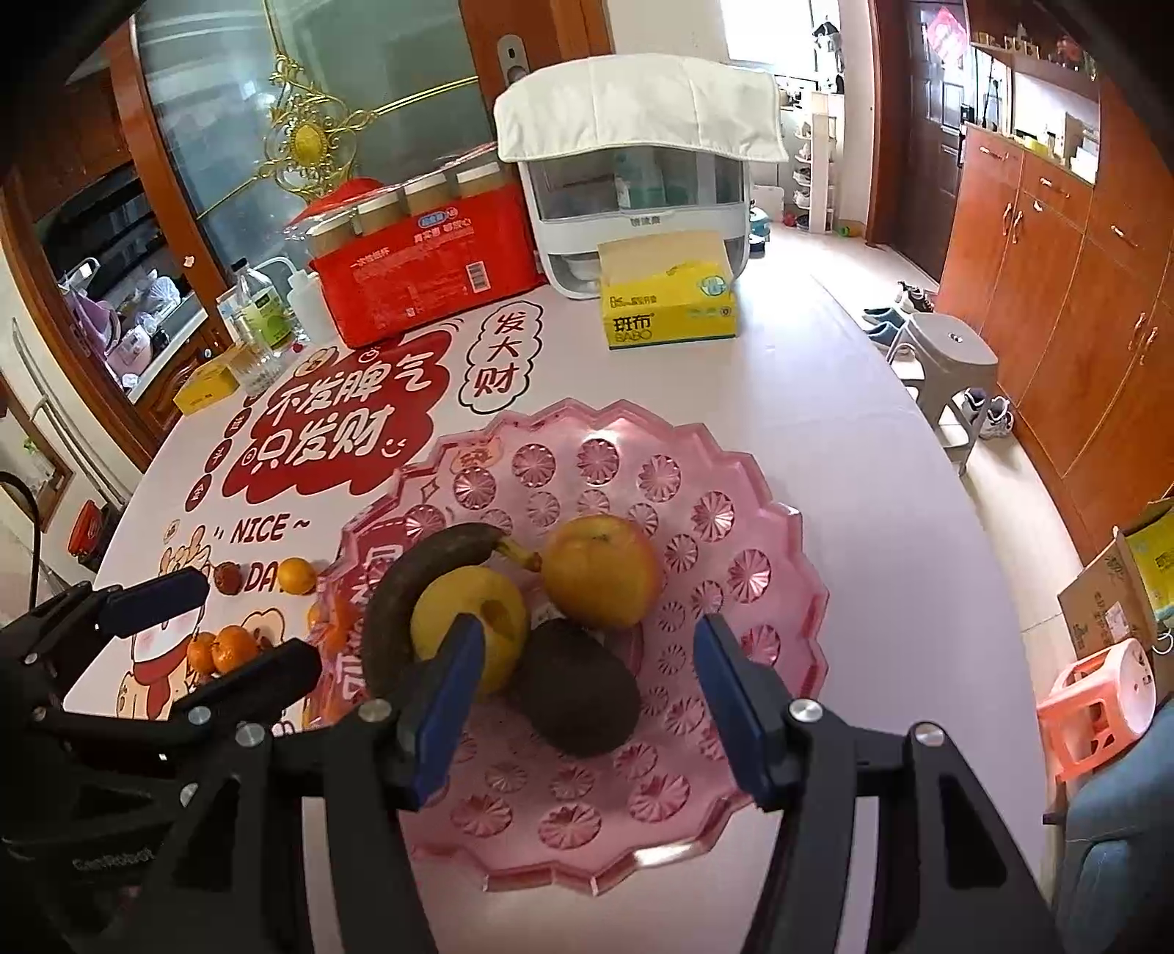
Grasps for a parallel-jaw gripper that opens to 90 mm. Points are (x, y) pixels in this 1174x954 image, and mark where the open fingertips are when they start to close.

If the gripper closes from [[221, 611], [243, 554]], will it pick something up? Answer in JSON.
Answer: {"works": true}

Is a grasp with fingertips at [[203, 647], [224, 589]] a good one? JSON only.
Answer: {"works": false, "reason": "finger_hits_object"}

